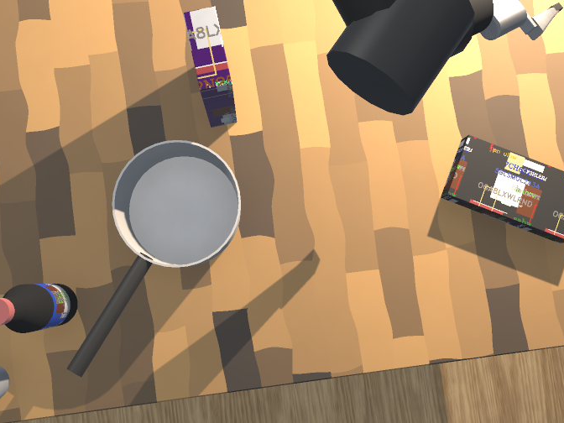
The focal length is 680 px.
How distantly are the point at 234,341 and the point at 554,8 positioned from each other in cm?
60.0

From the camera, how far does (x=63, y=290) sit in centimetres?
93.4

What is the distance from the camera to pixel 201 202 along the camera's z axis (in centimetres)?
99.6

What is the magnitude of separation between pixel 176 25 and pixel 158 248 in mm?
335

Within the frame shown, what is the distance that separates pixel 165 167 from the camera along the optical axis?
1000mm

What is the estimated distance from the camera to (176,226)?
3.253ft

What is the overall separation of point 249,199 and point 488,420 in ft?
4.06

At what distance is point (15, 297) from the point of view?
0.80 m

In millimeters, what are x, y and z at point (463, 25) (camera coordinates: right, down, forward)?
(171, -175, 643)

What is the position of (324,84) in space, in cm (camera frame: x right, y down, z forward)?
(6.3, -19.1, 102.5)

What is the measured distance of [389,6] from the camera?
624 mm

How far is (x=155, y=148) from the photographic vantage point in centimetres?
92.0

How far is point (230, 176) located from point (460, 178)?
32.8cm

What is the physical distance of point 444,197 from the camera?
1.00m
